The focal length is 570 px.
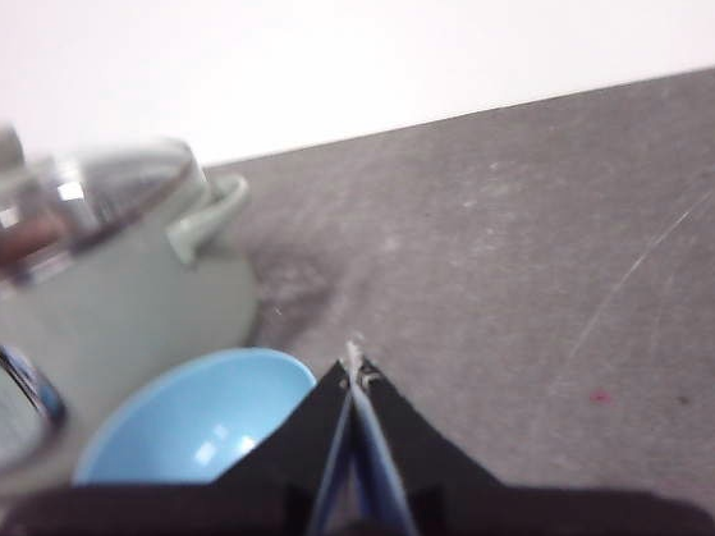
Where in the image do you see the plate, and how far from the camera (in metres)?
[192, 424], 0.325 metres

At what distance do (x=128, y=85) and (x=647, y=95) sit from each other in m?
0.727

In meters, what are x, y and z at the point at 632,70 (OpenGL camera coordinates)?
(0.329, 0.236, -0.694)

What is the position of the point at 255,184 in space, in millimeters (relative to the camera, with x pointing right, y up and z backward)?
(-136, 111, -765)

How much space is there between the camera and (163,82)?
876mm

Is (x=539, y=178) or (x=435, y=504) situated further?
(x=539, y=178)

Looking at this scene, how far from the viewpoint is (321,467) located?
0.083 metres

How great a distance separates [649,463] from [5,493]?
0.342m

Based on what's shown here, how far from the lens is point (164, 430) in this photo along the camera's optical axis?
32.0 cm

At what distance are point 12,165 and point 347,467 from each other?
0.336m

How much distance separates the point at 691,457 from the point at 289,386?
18.8 centimetres

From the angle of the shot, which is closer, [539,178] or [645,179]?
[645,179]

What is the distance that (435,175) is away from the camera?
0.617 metres

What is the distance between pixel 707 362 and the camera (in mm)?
297

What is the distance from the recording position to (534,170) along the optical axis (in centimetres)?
56.0

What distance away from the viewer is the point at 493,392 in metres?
0.322

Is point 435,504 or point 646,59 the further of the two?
point 646,59

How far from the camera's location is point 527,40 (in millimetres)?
707
